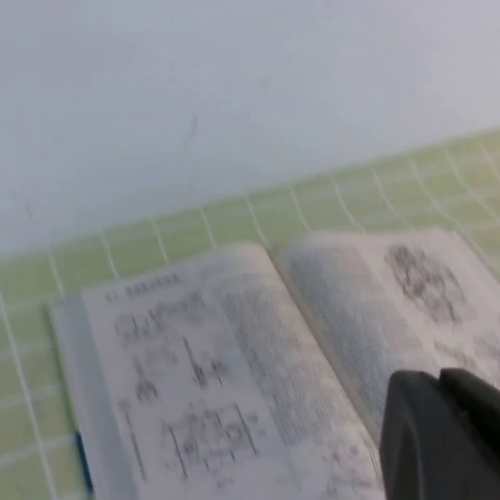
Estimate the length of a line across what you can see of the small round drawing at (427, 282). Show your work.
Actual size ≈ 9.7 cm
Edge pixels: (389, 247), (463, 315)
Apparent size = √((463 − 389)² + (315 − 247)²) = 100 px
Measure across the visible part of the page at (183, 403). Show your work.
Actual size ≈ 19.9 cm
Edge pixels: (82, 430), (329, 366)
Apparent size = √((329 − 82)² + (430 − 366)²) = 255 px
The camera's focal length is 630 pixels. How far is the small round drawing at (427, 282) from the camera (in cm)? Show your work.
Distance from the camera = focal length × actual size ÷ apparent size = 630 × 9.7 ÷ 100 = 61.1 cm
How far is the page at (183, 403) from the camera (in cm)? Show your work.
Distance from the camera = focal length × actual size ÷ apparent size = 630 × 19.9 ÷ 255 = 49.2 cm
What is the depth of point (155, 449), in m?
0.448
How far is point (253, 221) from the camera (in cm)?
65.3
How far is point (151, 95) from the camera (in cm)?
50.7
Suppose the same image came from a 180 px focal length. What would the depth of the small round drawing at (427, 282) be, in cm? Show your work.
Distance from the camera = focal length × actual size ÷ apparent size = 180 × 9.7 ÷ 100 = 17.5 cm
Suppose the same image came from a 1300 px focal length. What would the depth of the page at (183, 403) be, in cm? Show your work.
Distance from the camera = focal length × actual size ÷ apparent size = 1300 × 19.9 ÷ 255 = 101.5 cm
